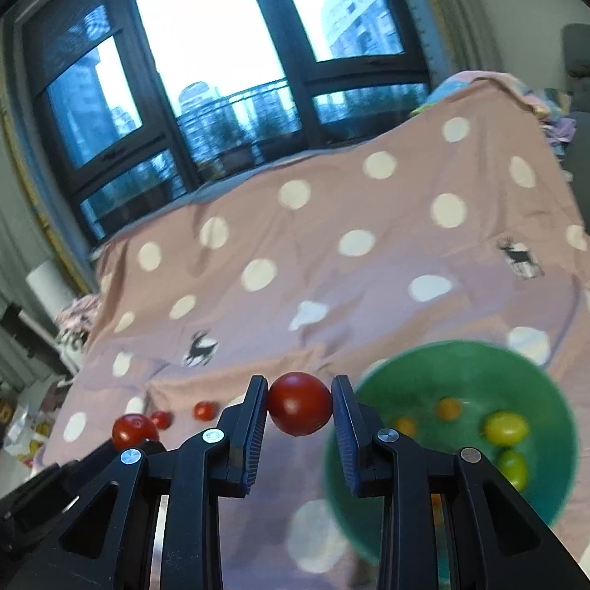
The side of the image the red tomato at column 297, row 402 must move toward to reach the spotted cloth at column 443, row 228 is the right.
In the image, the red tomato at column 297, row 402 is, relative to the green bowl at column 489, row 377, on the left.
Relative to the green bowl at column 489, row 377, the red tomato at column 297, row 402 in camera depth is closer.
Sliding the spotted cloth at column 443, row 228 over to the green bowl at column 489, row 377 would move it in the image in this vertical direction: down.
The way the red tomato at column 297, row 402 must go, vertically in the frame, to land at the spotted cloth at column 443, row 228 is up.
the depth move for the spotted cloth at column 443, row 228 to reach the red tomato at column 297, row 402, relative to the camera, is closer
